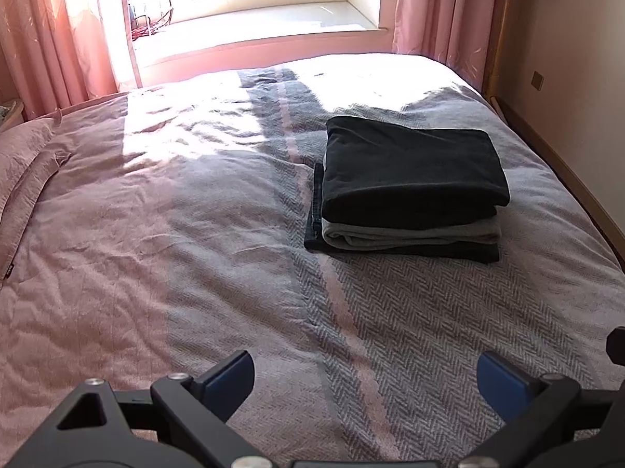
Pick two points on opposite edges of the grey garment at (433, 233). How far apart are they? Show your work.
Real size ≈ 29.0 cm
Opposite edges: (322, 235), (500, 232)
Size in the image = √((500 − 322)² + (235 − 232)²) = 178 px
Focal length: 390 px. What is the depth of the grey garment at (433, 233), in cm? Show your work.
Distance = focal length × real size / size in the image = 390 × 29.0 / 178 = 63.5 cm
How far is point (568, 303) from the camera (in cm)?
56.7
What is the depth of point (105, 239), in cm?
63.7
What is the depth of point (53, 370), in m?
0.460
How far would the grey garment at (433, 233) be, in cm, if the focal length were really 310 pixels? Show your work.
Distance = focal length × real size / size in the image = 310 × 29.0 / 178 = 50.5 cm
